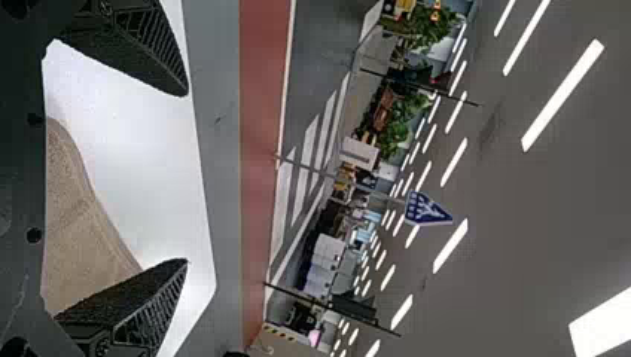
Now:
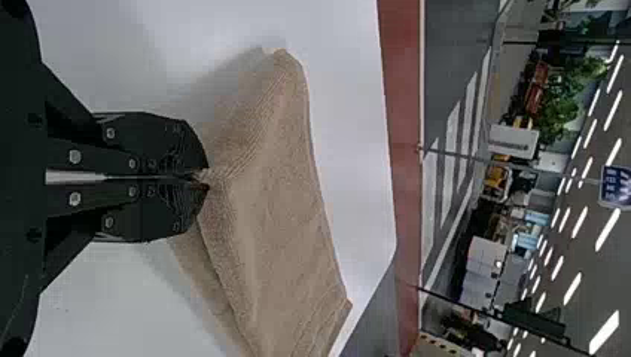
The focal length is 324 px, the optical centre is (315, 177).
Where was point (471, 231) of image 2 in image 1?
[318, 228]
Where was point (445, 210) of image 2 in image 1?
[296, 211]
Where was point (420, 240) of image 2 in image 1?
[270, 240]
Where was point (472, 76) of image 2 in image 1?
[332, 92]
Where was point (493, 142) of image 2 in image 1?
[344, 152]
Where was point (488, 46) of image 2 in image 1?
[348, 69]
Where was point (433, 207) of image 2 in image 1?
[286, 209]
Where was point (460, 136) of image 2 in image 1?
[316, 145]
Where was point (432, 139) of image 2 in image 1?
[289, 147]
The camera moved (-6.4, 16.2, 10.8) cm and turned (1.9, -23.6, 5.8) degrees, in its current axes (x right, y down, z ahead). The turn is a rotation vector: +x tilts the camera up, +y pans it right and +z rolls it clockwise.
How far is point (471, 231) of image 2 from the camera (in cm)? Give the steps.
Same point in image 1: (318, 228)
Lens distortion: small
Corrected for the turn = (318, 228) rotated by (-1.9, 23.6, -5.8) degrees = (467, 237)
Shift in y = 237 - 231 = 6 px, too small to triangulate
Depth ~ 841.3 cm
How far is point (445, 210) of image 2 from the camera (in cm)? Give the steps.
Same point in image 1: (296, 211)
Lens distortion: small
Corrected for the turn = (296, 211) rotated by (-1.9, 23.6, -5.8) degrees = (439, 219)
Shift in y = 219 - 210 = 9 px, too small to triangulate
Depth ~ 562.0 cm
